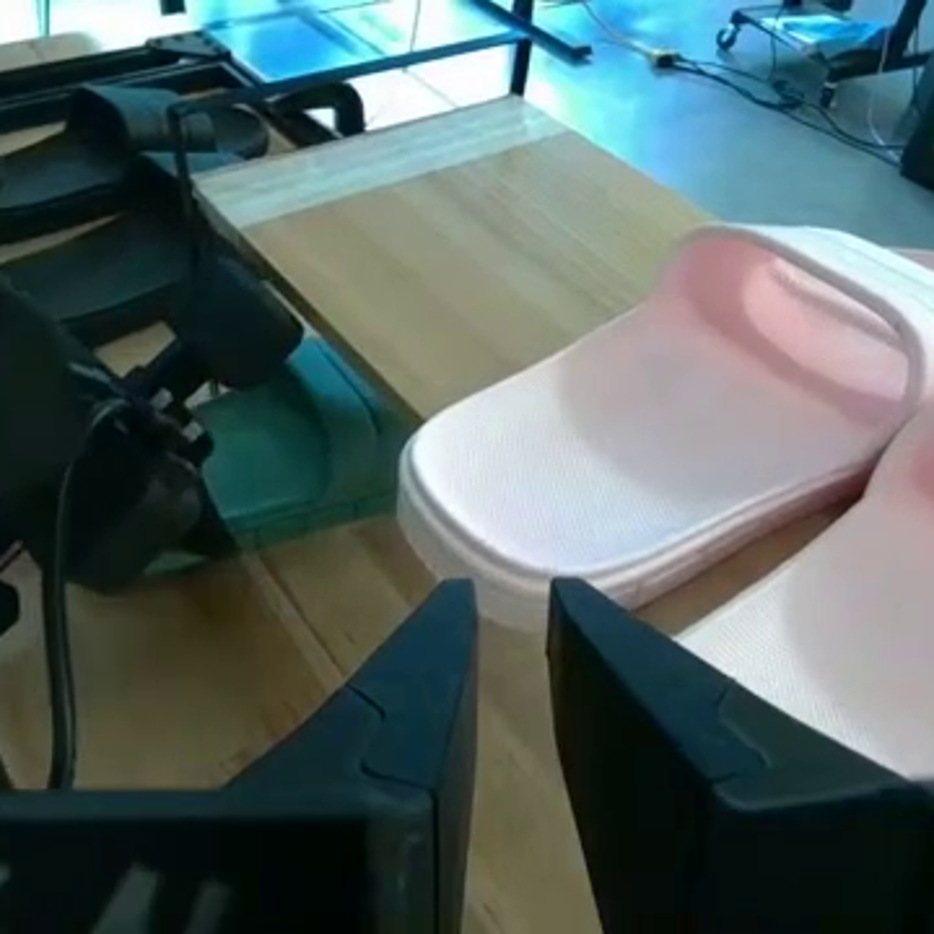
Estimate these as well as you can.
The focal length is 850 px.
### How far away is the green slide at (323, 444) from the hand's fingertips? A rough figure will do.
about 0.32 m

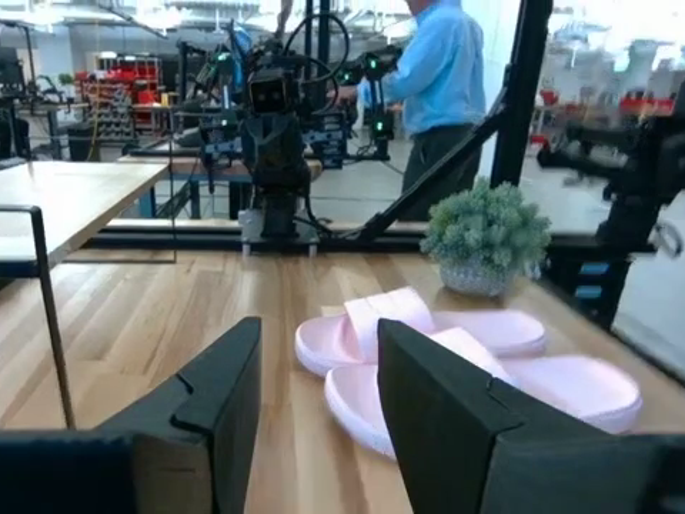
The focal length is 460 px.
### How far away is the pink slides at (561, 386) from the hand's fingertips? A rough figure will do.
about 0.35 m

